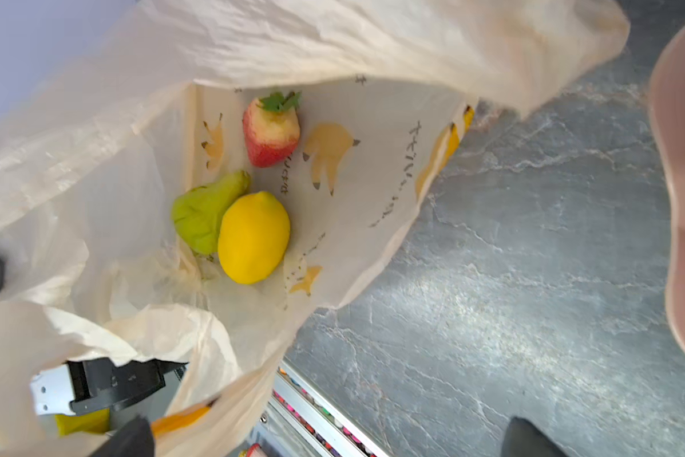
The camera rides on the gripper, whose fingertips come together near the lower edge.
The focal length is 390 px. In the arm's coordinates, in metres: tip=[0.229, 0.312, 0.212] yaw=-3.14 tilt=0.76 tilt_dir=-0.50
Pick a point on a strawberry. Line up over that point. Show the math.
Strawberry: pixel (270, 134)
Going straight down, the gripper lands at: (521, 271)
Offset right in the image ≈ -0.189 m
Offset up in the image ≈ 0.089 m
Image right, in the arm's axes = (cos(yaw), sin(yaw)) = (cos(-3.14), sin(-3.14)) = (-1.000, -0.002)
Image up, in the arm's axes = (-sin(yaw), cos(yaw)) = (0.002, -1.000)
Move = offset right × image right + offset up × image up = -0.189 × (-1.000, -0.002) + 0.089 × (0.002, -1.000) = (0.189, -0.089) m
New position = tip + move = (0.229, 0.312) + (0.189, -0.089) = (0.418, 0.223) m
Distance to move = √(0.189² + (-0.089)²) = 0.209 m
Already lined up (within 0.02 m)? 0.209 ≥ 0.02, so no
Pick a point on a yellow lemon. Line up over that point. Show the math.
Yellow lemon: pixel (252, 238)
Going straight down, the gripper lands at: (521, 271)
Offset right in the image ≈ -0.202 m
Offset up in the image ≈ 0.006 m
Image right, in the arm's axes = (cos(yaw), sin(yaw)) = (cos(-3.14), sin(-3.14)) = (-1.000, -0.002)
Image up, in the arm's axes = (-sin(yaw), cos(yaw)) = (0.002, -1.000)
Move = offset right × image right + offset up × image up = -0.202 × (-1.000, -0.002) + 0.006 × (0.002, -1.000) = (0.202, -0.006) m
New position = tip + move = (0.229, 0.312) + (0.202, -0.006) = (0.431, 0.306) m
Distance to move = √(0.202² + (-0.006)²) = 0.202 m
Already lined up (within 0.02 m)? 0.202 ≥ 0.02, so no
